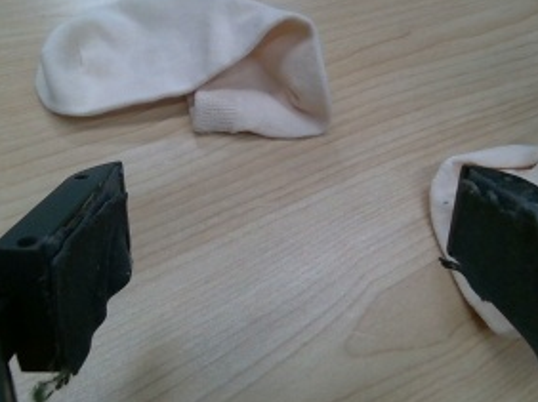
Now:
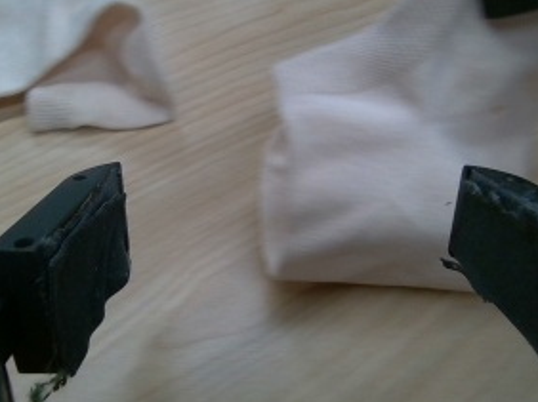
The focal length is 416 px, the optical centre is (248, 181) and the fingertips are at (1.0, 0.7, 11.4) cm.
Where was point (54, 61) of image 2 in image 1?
[221, 68]
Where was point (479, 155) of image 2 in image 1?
out of view
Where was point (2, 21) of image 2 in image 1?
[160, 25]
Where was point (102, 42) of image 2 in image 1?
[259, 52]
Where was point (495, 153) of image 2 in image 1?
out of view
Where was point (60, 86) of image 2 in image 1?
[222, 91]
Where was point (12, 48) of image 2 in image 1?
[173, 51]
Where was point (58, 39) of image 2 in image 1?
[224, 46]
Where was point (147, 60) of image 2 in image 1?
[312, 74]
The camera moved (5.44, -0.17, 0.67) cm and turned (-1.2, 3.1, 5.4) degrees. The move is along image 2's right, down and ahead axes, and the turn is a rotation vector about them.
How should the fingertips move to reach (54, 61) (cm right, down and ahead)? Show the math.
Same point in image 1: (221, 68)
Lens distortion: small
Corrected for the turn = (221, 68) rotated by (1.2, -3.1, -5.4) degrees = (187, 62)
Parallax in x = 187 - 54 = 133 px
Pixels from centre = 187 - 248 = -61 px
Depth = (focal length * move right - pixels from centre * move ahead) / parallax = (416 * 5.44 - (-61) * 0.67) / 133 = (2263.04 - (-40.87)) / 133 = 2303.91 / 133 = 17.3 cm
Right of the camera = (x - centre x) * depth / focal length = (54 - 248) * 17.3 / 416 = -8.1 cm
Down from the camera = (y - centre y) * depth / focal length = (61 - 181) * 17.3 / 416 = -5.0 cm
From the fingertips = (right, down, depth) - fingertips = (-8.1, -5.0, 17.3) - (1.0, 0.7, 11.4) = (-9.1, -5.7, 5.9) cm
Is that point where the fingertips would close? no
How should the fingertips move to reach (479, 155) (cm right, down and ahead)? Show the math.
Same point in image 1: out of view, so can't triangulate
Depth by eye ≈ 10.5 cm
Right of the camera = (x - centre x) * depth / focal length = (479 - 248) * 10.5 / 416 = 5.8 cm
Down from the camera = (y - centre y) * depth / focal length = (155 - 181) * 10.5 / 416 = -0.7 cm
From the fingertips = (right, down, depth) - fingertips = (5.8, -0.7, 10.5) - (1.0, 0.7, 11.4) = (4.8, -1.4, -0.9) cm
Is that point where the fingertips would close? maybe
